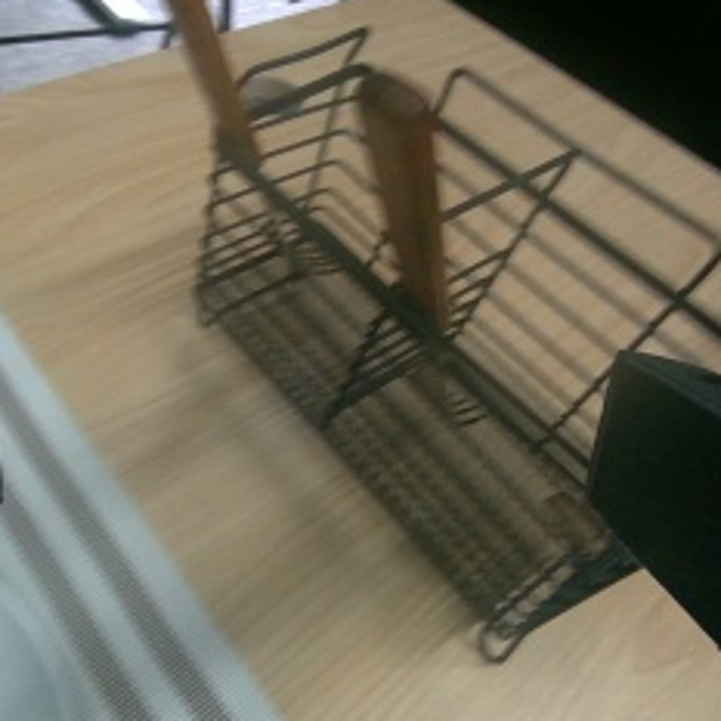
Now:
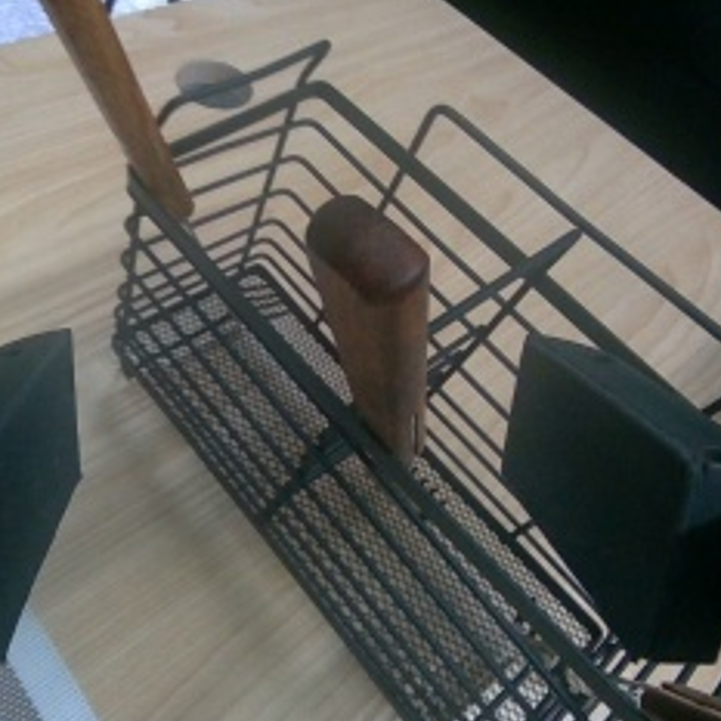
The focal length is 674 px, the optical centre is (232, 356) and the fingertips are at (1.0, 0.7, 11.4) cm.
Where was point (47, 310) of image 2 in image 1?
[138, 276]
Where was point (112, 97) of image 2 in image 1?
[204, 60]
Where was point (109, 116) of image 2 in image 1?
[204, 75]
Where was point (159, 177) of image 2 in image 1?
[238, 132]
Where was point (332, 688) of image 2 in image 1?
[391, 572]
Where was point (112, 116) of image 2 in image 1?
[206, 75]
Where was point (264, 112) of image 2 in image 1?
[317, 88]
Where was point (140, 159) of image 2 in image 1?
[224, 116]
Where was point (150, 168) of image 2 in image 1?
[231, 124]
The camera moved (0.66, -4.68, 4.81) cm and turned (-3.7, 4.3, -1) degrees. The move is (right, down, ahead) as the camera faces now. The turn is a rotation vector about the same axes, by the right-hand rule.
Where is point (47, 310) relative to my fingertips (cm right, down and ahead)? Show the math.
Match in image 1: (138, 276)
Lens distortion: small
Corrected for the turn = (138, 276) rotated by (3.7, -4.3, 1) degrees = (86, 228)
Shift in y = 228 − 310 = -82 px
Pixels from centre = 228 − 356 = -128 px
Depth = (focal length × move down − pixels from centre × move ahead) ÷ shift = (674 × (-4.68) − (-128) × 4.81) ÷ (-82) = (-3154.32 − (-615.68)) ÷ (-82) = -2538.64 ÷ (-82) = 31.0 cm
Right of the camera = (x − centre x) × depth ÷ focal length = (47 − 232) × 31.0 ÷ 674 = -8.5 cm
Down from the camera = (y − centre y) × depth ÷ focal length = (310 − 356) × 31.0 ÷ 674 = -2.1 cm
Offset = (right, down, depth) − fingertips = (-8.5, -2.1, 31.0) − (1.0, 0.7, 11.4) = (-9.5, -2.8, 19.6) cm
Is that point where the fingertips would close? no
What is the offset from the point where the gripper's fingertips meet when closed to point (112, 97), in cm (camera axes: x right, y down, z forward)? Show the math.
Match in image 1: (204, 60)
Lens distortion: small
Corrected for the turn = (204, 60) rotated by (3.7, -4.3, 1) degrees = (157, 4)
Shift in y = 4 − 97 = -93 px
Pixels from centre = 4 − 356 = -352 px
Depth = (focal length × move down − pixels from centre × move ahead) ÷ shift = (674 × (-4.68) − (-352) × 4.81) ÷ (-93) = (-3154.32 − (-1693.12)) ÷ (-93) = -1461.2 ÷ (-93) = 15.7 cm
Right of the camera = (x − centre x) × depth ÷ focal length = (112 − 232) × 15.7 ÷ 674 = -2.8 cm
Down from the camera = (y − centre y) × depth ÷ focal length = (97 − 356) × 15.7 ÷ 674 = -6.0 cm
Offset = (right, down, depth) − fingertips = (-2.8, -6.0, 15.7) − (1.0, 0.7, 11.4) = (-3.8, -6.7, 4.3) cm
Is that point where the fingertips would close? no
